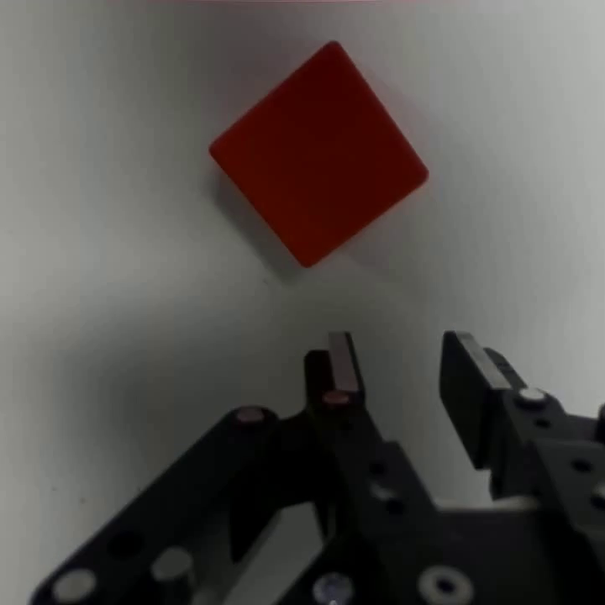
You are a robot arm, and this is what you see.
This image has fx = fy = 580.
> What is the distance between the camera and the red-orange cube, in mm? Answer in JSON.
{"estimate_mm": 174}
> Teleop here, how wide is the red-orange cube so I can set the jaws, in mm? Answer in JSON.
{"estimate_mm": 50}
